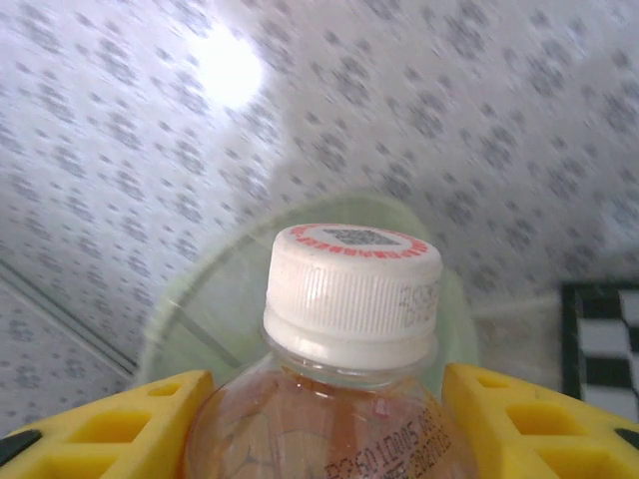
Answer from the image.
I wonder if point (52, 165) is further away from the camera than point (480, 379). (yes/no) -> Yes.
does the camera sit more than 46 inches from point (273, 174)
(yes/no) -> No.
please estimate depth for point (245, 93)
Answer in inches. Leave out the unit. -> 17.0
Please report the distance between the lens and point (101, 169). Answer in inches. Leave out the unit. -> 21.2
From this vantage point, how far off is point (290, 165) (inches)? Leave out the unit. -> 19.0
